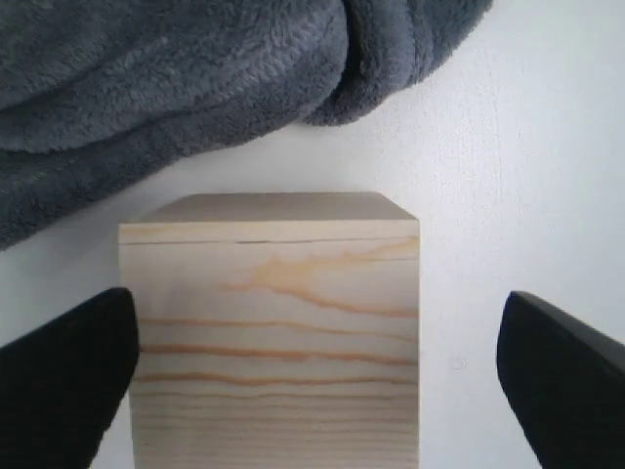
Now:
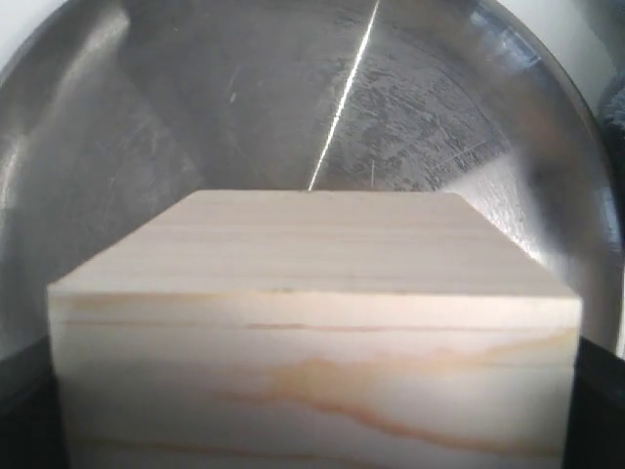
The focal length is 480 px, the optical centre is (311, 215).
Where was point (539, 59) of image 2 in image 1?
out of view
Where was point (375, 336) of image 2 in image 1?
moved
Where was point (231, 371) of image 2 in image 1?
moved
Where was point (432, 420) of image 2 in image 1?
on the gripper
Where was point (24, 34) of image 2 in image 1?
out of view
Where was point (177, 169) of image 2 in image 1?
out of view
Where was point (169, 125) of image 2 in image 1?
out of view
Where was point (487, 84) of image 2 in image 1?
out of view
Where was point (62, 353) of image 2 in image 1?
moved
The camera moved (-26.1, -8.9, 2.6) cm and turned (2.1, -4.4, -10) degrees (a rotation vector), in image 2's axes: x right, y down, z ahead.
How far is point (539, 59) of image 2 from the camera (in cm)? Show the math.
Match in image 1: out of view, so can't triangulate
Depth ≈ 17.1 cm
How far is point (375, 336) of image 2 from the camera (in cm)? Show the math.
Match in image 1: it moved, so can't triangulate
Depth ≈ 6.6 cm
